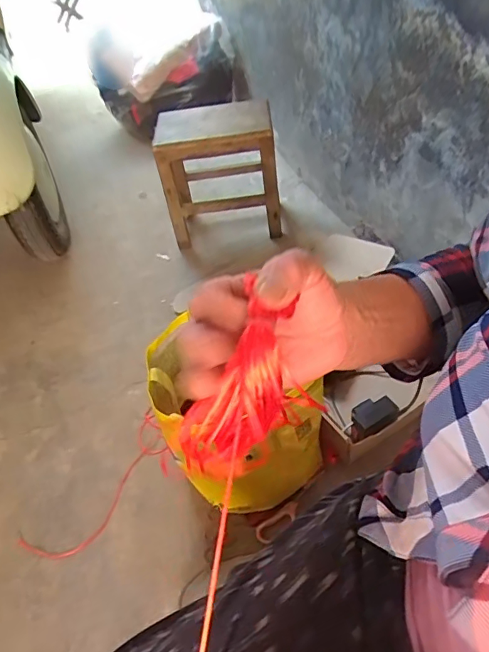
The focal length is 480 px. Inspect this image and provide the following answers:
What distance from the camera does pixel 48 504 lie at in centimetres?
83.3

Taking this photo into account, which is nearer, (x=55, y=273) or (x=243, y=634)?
(x=243, y=634)

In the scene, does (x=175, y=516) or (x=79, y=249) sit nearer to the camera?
(x=175, y=516)

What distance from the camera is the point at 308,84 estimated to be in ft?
3.946

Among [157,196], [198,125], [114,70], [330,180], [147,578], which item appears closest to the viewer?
[147,578]

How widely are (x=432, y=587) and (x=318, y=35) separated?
3.638ft

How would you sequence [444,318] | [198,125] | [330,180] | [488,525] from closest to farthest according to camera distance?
[488,525] < [444,318] < [198,125] < [330,180]

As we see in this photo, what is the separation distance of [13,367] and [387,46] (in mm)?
971

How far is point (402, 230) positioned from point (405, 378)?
0.637 meters

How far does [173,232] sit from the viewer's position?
1.260m

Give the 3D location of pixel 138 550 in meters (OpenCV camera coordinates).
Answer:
(-0.164, 0.347, 0.752)

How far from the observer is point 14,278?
1231mm

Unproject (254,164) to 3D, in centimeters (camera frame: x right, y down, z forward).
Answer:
(2.6, -43.2, 129.9)

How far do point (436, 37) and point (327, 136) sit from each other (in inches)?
16.82

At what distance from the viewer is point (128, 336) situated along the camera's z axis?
1099mm

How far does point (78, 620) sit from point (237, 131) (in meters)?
0.964

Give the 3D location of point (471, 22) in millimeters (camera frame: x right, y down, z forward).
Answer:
(314, -421, 672)

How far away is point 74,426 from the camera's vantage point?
0.927 meters

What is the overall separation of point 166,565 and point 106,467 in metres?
0.219

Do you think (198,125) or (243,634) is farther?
(198,125)

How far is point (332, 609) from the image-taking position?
0.323 meters

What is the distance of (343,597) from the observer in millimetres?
325

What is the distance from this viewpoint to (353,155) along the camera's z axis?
3.595 ft
